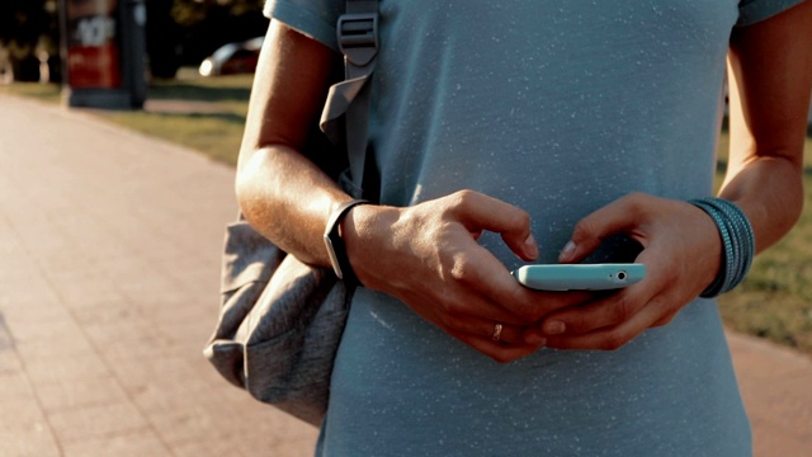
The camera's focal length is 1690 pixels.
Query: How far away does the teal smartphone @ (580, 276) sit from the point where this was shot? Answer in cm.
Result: The teal smartphone @ (580, 276) is at a depth of 92.4 cm.
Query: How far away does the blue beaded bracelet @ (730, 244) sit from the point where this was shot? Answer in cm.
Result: The blue beaded bracelet @ (730, 244) is at a depth of 104.6 cm.
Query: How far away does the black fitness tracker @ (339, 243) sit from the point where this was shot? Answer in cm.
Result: The black fitness tracker @ (339, 243) is at a depth of 104.2 cm.
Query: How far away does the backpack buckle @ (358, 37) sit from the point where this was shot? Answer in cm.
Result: The backpack buckle @ (358, 37) is at a depth of 105.5 cm.
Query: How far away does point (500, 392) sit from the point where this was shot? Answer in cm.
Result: Point (500, 392) is at a depth of 104.3 cm.
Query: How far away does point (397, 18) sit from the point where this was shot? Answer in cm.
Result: Point (397, 18) is at a depth of 105.7 cm.
